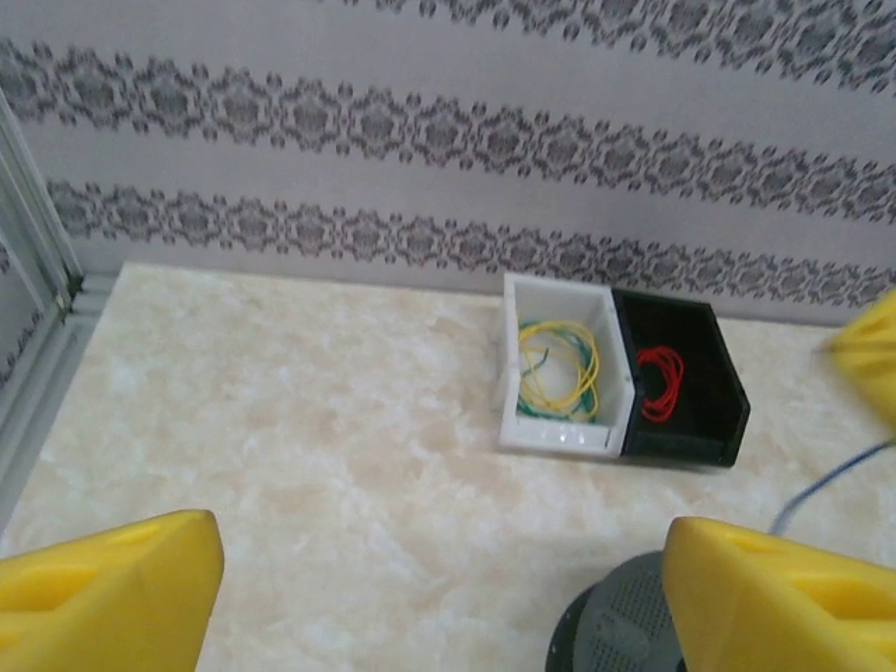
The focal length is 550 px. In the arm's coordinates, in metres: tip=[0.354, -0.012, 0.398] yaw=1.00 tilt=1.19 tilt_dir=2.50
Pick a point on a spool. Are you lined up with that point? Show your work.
Spool: at (616, 632)
Where the gripper would land, going straight down: below the picture
Offset right in the picture ≈ 0.189 m
Offset up in the picture ≈ 0.070 m
Picture right, in the arm's axes = (cos(yaw), sin(yaw)) = (cos(1.00), sin(1.00)) = (0.540, 0.841)
Picture up, in the arm's axes = (-sin(yaw), cos(yaw)) = (-0.841, 0.540)
Move = offset right × picture right + offset up × picture up = 0.189 × (0.540, 0.841) + 0.070 × (-0.841, 0.540) = (0.043, 0.197) m
Goal = tip + move = (0.354, -0.012) + (0.043, 0.197) = (0.397, 0.185) m
Length of the move = √(0.043² + 0.197²) = 0.202 m
Lined up (within 0.02 m)? 0.202 ≥ 0.02, so no
